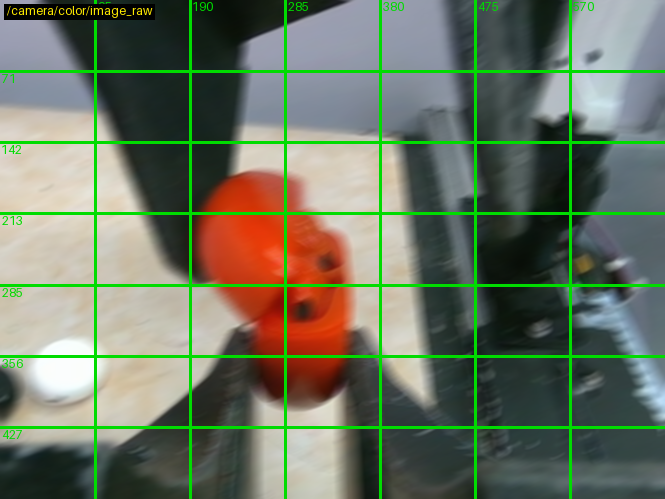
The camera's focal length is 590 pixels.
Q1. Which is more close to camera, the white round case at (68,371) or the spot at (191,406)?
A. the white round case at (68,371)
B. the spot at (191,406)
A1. B.

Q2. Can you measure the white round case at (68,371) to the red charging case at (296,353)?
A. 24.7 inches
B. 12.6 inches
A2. B.

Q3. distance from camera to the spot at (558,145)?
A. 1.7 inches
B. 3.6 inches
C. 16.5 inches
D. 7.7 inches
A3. C.

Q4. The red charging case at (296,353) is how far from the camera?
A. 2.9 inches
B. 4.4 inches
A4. B.

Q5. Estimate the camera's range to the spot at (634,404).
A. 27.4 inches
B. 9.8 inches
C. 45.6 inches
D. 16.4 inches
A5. D.

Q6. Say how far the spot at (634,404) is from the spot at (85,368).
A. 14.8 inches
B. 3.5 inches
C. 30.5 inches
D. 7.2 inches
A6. A.

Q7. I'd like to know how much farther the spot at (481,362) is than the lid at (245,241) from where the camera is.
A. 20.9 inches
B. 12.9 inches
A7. B.

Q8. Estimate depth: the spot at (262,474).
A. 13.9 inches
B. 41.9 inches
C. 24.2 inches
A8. A.

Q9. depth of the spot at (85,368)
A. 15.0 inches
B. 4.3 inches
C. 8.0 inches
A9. A.

